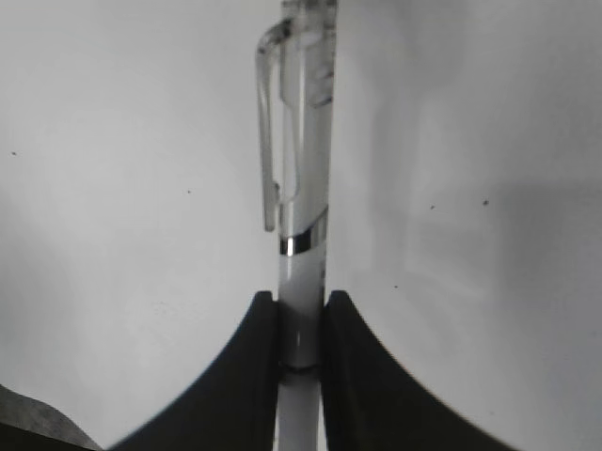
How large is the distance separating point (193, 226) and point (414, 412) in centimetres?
14.4

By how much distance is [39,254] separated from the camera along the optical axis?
9.40 inches

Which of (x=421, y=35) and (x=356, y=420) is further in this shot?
(x=421, y=35)

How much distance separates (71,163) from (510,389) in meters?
0.203

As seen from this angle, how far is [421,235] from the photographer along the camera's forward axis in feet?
0.527

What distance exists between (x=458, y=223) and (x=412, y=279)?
0.027m

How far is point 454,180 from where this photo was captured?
0.151 meters

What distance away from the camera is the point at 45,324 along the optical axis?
255mm

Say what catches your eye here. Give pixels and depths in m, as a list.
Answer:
- pen (307, 140): 0.092 m

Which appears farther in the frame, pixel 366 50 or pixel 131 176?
pixel 131 176

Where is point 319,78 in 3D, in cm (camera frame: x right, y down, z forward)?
(0.3, -2.5, 8.9)

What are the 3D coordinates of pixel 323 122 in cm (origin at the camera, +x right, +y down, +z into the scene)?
(0.4, -1.7, 9.2)

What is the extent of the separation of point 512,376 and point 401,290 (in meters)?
0.048

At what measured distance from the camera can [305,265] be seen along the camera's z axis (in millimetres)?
102

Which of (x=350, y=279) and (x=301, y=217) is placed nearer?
(x=301, y=217)

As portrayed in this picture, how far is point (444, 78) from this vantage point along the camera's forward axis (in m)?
0.143

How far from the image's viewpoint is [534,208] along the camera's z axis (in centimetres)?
14.4

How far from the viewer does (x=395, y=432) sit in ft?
0.205
